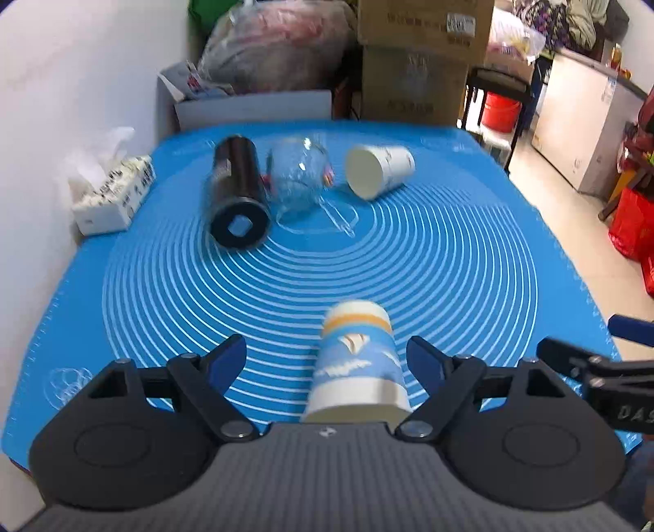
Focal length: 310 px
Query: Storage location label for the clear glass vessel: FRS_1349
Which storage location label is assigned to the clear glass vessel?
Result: FRS_1349
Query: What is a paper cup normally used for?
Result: A paper cup is normally used for holding and drinking beverages.
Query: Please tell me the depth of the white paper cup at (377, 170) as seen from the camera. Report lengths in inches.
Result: 14.0 inches
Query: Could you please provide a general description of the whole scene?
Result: A blue mat with a pattern of white curved lines covers a work surface, on which a black cylindrical container, a clear glass vessel and two cups are placed. A black gripper is visible in the foreground, with its jaws on either side of a cup that has a sailboat design. Cardboard boxes, plastic bags and other household items are visible in the background.
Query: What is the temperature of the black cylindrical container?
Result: The temperature of the container cannot be determined from the photo.
